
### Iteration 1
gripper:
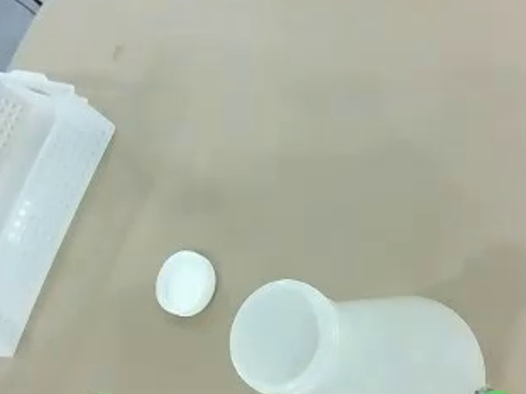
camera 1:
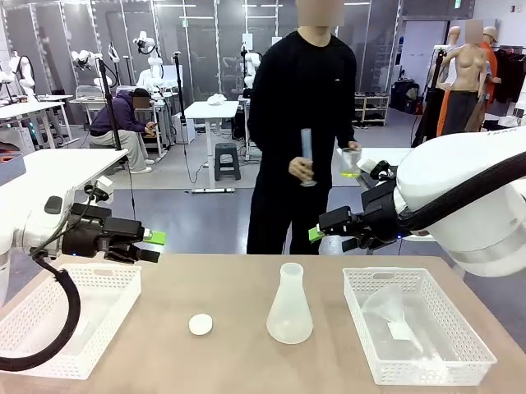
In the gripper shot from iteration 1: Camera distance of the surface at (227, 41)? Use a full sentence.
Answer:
Looking through the camera, the surface at (227, 41) is about 0.578 m away.

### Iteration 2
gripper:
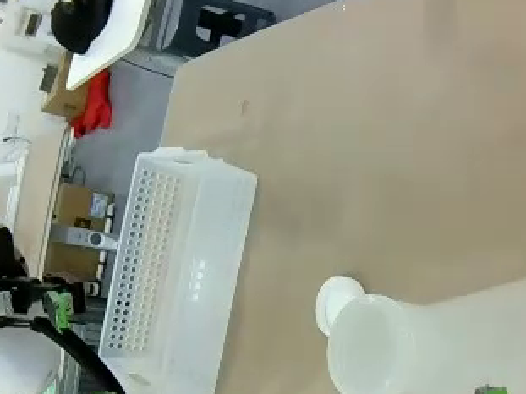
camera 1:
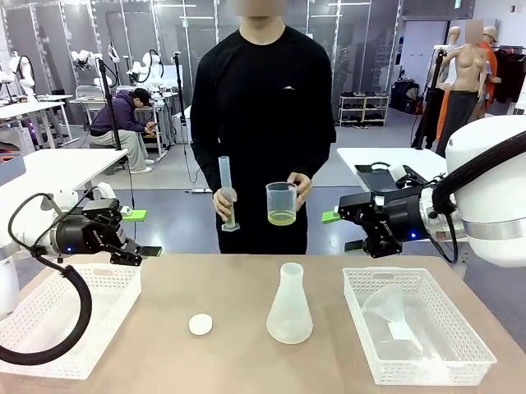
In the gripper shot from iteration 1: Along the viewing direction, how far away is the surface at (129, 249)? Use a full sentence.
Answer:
From where the picture was taken, the surface at (129, 249) is about 0.545 m away.
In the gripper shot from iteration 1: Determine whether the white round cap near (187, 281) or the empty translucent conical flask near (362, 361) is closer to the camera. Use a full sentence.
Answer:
Between the white round cap near (187, 281) and the empty translucent conical flask near (362, 361), the one more in the foreground is the empty translucent conical flask.

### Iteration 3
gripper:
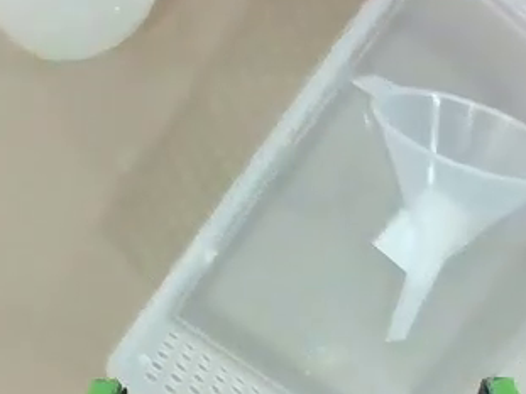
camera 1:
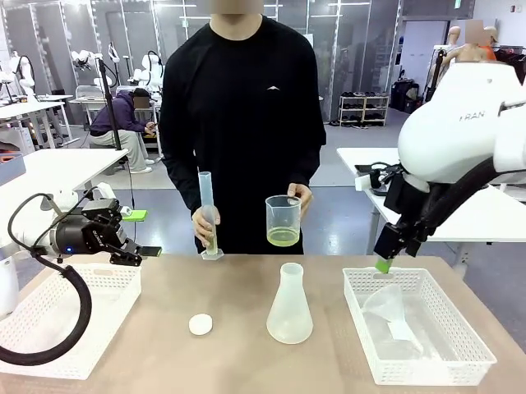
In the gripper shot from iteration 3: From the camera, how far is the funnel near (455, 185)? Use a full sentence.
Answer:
The estimated depth of the funnel near (455, 185) from the camera is 0.335 m.
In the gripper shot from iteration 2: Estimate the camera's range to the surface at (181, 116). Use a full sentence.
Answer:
From where the picture was taken, the surface at (181, 116) is about 0.895 m away.
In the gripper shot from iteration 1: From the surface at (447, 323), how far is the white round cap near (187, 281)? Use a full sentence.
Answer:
As the crow flies, the surface at (447, 323) to the white round cap near (187, 281) is 0.229 m.
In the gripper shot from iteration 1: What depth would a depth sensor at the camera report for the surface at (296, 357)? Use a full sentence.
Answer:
The distance between the camera and the surface at (296, 357) comes out to 0.236 m.
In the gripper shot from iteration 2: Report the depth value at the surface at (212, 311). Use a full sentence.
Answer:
From the lens, the surface at (212, 311) is about 0.652 m away.
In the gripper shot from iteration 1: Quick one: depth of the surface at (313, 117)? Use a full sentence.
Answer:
The surface at (313, 117) lies at roughly 0.488 m from the camera.
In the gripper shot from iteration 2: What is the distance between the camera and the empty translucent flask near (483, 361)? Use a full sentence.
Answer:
The empty translucent flask near (483, 361) lies at roughly 0.258 m from the camera.
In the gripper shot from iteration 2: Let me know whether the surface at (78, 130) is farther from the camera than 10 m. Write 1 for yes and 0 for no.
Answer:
0
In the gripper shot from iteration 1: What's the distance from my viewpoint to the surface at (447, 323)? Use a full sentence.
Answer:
The camera sees the surface at (447, 323) at a depth of 0.324 m.
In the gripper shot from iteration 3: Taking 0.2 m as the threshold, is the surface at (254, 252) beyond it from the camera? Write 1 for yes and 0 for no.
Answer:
1
